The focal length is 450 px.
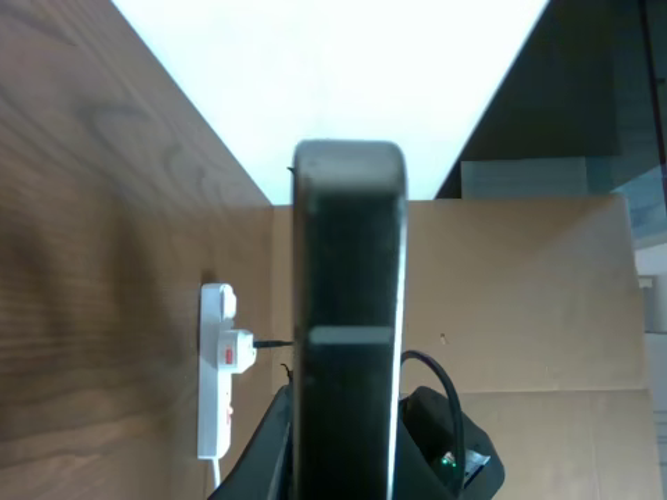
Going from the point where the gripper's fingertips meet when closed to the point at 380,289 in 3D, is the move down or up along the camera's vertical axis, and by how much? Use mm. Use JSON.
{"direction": "up", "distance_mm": 29}

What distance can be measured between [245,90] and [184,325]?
0.893 ft

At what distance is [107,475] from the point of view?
344 millimetres

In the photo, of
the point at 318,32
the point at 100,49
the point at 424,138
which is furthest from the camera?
the point at 424,138

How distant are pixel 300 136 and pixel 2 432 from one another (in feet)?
1.63

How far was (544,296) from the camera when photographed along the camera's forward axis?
92.5 cm

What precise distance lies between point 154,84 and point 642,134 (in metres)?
0.90

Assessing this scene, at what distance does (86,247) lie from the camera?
32.6 cm

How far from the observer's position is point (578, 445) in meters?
0.88

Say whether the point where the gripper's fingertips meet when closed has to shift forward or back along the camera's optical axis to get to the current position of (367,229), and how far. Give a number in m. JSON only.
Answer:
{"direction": "back", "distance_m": 0.039}

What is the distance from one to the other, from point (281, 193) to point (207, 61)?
488mm

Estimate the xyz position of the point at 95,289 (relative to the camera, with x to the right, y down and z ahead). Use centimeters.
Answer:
(-17.5, 2.9, 33.5)

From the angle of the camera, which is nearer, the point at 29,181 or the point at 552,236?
the point at 29,181

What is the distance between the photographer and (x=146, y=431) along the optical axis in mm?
408

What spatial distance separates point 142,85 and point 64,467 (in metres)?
0.31

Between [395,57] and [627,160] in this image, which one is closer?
[395,57]

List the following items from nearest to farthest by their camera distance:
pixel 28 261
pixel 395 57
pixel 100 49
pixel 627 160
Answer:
pixel 28 261, pixel 100 49, pixel 395 57, pixel 627 160

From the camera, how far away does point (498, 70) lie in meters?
0.48

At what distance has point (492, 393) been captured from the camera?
2.978 feet

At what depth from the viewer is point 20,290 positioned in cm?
26.1

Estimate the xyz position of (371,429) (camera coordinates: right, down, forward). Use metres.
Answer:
(0.005, 0.025, 0.062)

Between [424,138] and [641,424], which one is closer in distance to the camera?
[424,138]

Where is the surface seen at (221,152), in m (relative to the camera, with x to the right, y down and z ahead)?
(-0.159, -0.140, 0.650)

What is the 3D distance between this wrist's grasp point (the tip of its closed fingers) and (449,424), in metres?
0.21

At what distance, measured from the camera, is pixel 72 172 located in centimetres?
31.2

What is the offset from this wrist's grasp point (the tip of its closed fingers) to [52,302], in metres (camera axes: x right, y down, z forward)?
(-0.179, -0.001, 0.192)

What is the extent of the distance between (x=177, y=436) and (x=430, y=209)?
685mm
